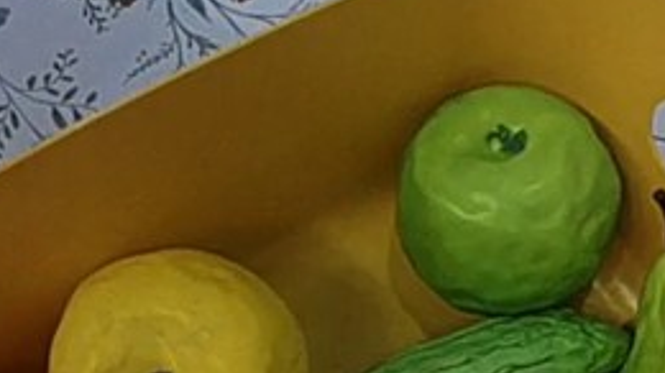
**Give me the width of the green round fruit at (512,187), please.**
7.1 centimeters.

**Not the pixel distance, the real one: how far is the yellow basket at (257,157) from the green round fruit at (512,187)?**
7.8 centimeters.

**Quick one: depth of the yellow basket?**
26.2 centimeters.

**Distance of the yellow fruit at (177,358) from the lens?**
22.4 centimeters.

